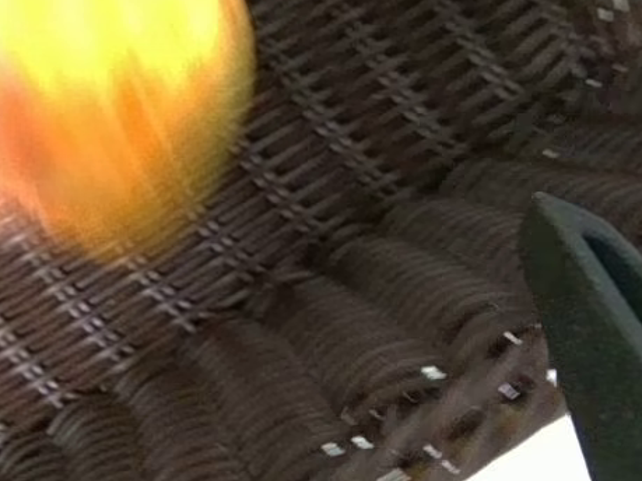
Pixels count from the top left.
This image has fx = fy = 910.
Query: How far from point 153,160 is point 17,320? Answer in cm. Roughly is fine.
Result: 7
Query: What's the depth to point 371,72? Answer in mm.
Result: 278
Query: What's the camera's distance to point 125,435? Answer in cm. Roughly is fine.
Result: 23
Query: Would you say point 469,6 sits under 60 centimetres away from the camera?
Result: yes
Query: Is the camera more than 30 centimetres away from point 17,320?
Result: no
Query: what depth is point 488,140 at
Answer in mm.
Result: 282
